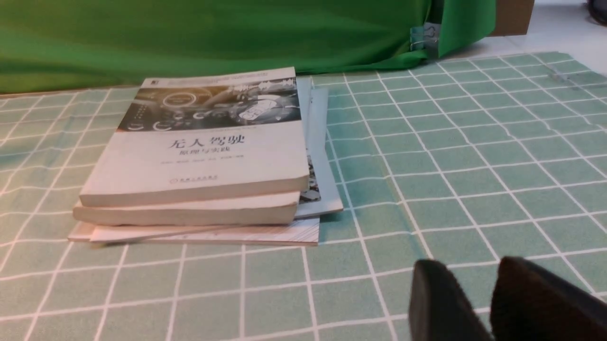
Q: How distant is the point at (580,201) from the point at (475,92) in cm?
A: 20.2
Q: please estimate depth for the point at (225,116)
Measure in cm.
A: 42.6
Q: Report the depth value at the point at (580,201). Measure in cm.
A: 33.9
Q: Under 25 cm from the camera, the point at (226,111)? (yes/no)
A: no
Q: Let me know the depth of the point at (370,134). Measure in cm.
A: 44.6
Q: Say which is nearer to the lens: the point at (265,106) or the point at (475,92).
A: point at (265,106)
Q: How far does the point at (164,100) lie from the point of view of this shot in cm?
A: 46.3
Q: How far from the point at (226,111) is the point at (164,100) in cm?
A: 7.9
